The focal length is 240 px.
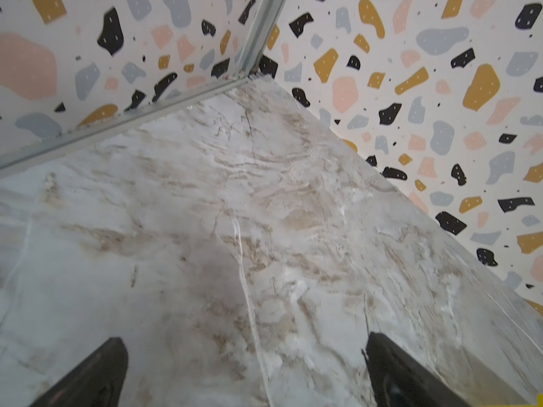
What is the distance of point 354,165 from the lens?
46.8cm

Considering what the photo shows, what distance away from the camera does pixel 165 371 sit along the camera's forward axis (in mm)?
159

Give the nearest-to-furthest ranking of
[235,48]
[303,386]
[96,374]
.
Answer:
[96,374]
[303,386]
[235,48]

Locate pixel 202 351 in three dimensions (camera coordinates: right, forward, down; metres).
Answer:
(-0.053, 0.177, 0.105)

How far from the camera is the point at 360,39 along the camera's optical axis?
0.451 metres

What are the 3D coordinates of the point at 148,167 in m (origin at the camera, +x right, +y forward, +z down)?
(-0.128, 0.240, -0.034)

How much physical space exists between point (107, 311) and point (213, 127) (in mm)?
239

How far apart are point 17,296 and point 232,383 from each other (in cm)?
15.6

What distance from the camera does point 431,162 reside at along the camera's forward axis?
502 mm

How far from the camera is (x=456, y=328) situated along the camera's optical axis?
13.81 inches

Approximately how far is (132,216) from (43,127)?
0.152 metres

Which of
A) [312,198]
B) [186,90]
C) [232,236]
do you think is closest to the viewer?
[232,236]

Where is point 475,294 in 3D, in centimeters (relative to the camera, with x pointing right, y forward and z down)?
(32.8, 42.7, 13.9)

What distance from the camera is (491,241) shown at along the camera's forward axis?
1.734 feet

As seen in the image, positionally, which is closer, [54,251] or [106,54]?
[54,251]

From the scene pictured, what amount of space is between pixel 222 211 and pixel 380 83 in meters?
0.390

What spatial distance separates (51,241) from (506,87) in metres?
0.605

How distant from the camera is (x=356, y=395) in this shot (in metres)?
0.222

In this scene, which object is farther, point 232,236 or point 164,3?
point 164,3

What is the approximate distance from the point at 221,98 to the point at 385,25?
0.296m

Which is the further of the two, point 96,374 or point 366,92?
point 366,92

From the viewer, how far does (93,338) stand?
0.148 metres

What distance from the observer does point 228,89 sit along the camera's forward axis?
39.6 cm
